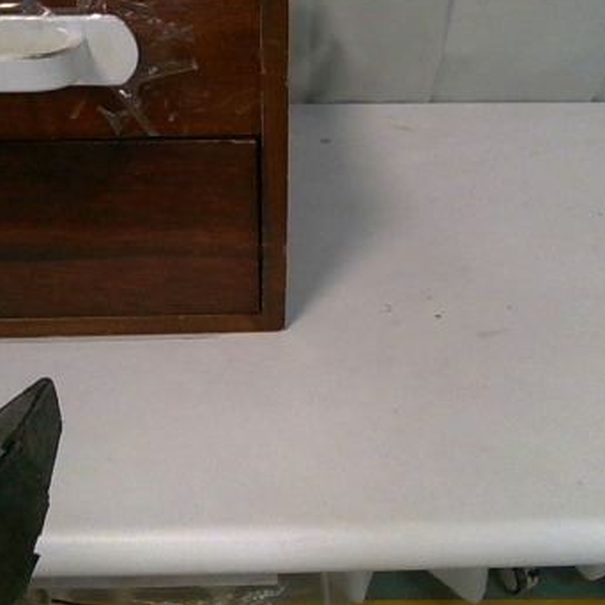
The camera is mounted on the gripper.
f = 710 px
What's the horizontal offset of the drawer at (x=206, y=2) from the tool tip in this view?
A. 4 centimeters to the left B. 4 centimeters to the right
A.
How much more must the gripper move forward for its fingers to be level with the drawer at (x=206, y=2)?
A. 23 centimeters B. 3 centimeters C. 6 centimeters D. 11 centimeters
A.
